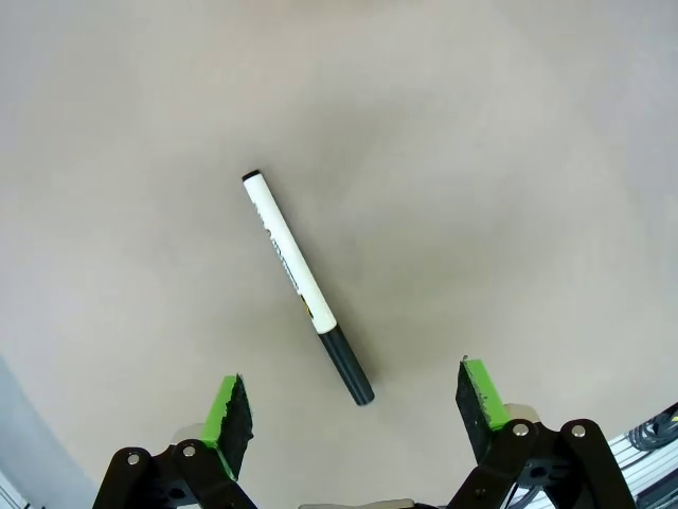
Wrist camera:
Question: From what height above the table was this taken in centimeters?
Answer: The camera is 18.7 cm above the table.

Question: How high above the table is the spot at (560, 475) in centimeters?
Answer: The spot at (560, 475) is 12.1 cm above the table.

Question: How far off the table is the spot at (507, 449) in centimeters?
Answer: Measured up from the table, the spot at (507, 449) is at 11.6 cm.

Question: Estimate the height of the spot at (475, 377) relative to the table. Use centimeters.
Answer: The spot at (475, 377) is 8.0 cm above the table.

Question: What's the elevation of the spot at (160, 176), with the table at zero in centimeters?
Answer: The spot at (160, 176) is 0.0 cm above the table.

